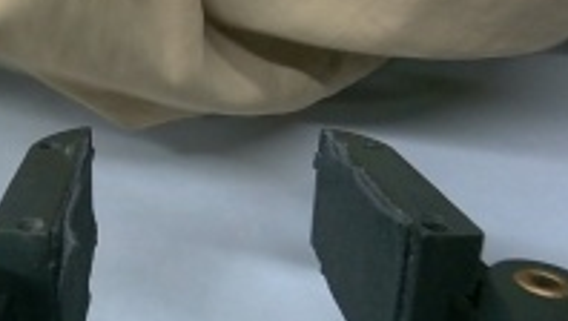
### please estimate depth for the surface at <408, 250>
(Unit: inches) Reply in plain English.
The surface at <408, 250> sits 3.0 in from the camera.

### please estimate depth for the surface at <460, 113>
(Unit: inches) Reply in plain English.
The surface at <460, 113> sits 7.2 in from the camera.

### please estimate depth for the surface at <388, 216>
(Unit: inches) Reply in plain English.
The surface at <388, 216> sits 3.1 in from the camera.

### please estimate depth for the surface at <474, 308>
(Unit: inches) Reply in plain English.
The surface at <474, 308> sits 3.0 in from the camera.

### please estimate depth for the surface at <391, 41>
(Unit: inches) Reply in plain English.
The surface at <391, 41> sits 5.9 in from the camera.

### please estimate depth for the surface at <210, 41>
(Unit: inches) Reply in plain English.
The surface at <210, 41> sits 5.9 in from the camera.

